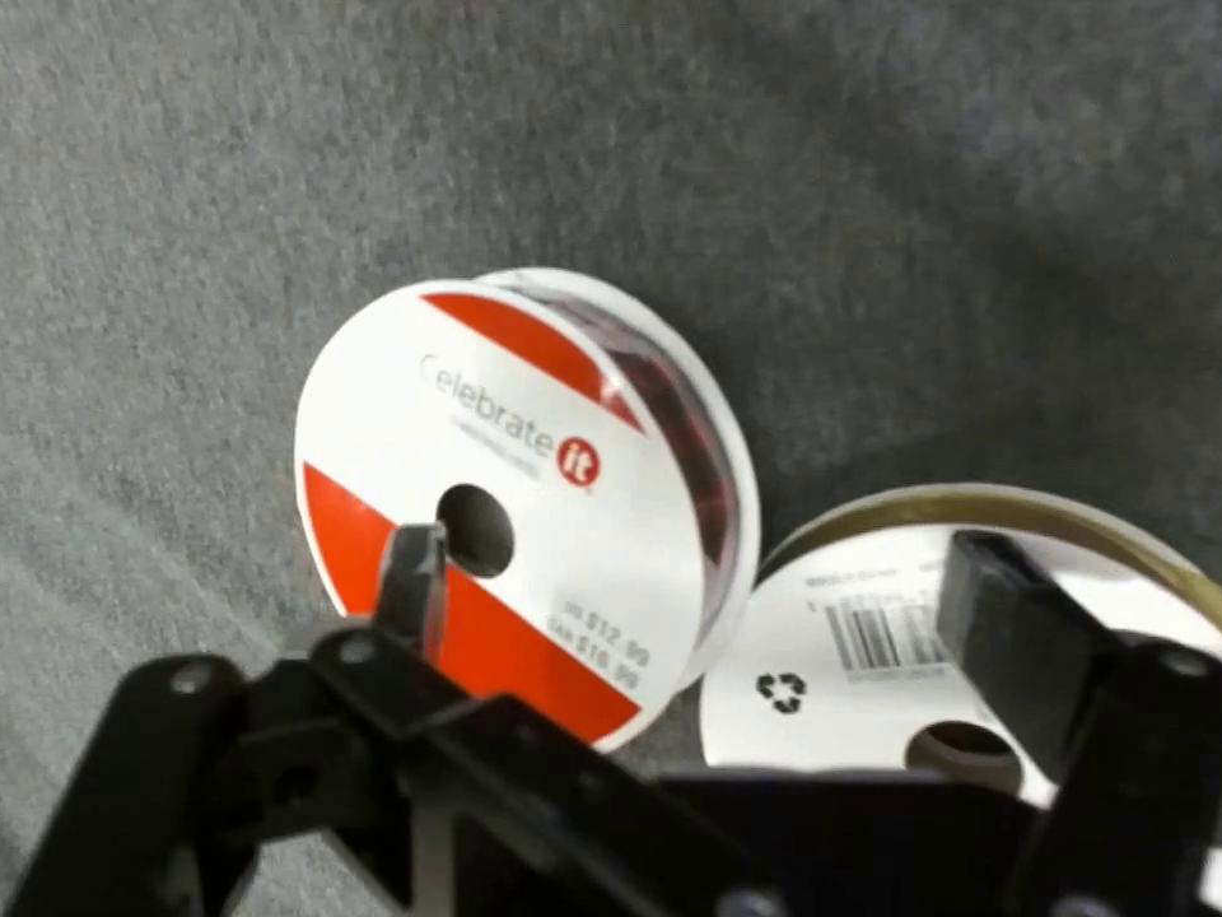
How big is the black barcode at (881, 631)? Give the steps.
True size ≈ 1.7 cm
Edge pixels: (833, 637), (932, 626)
Size in the image = √((932 - 833)² + (637 - 626)²) = 100 px
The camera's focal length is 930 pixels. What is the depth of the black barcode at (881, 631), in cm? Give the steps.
Distance from the camera = focal length × true size / size in the image = 930 × 1.7 / 100 = 15.8 cm
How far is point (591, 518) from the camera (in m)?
0.170
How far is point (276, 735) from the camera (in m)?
0.110
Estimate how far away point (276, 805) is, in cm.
11.3
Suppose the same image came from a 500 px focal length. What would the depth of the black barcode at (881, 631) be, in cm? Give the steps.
Distance from the camera = focal length × true size / size in the image = 500 × 1.7 / 100 = 8.5 cm
